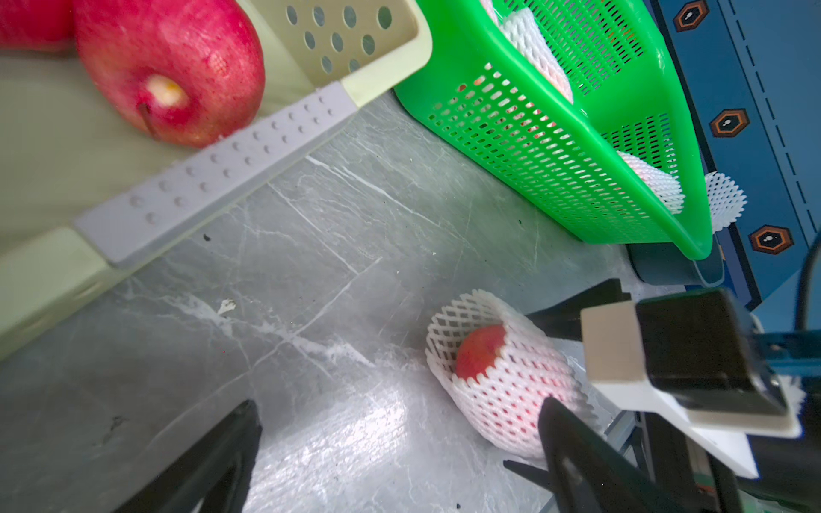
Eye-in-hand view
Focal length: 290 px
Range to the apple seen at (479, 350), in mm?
The apple seen at (479, 350) is at a depth of 157 mm.
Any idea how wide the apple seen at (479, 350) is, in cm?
Measured across, the apple seen at (479, 350) comes to 2.1 cm.
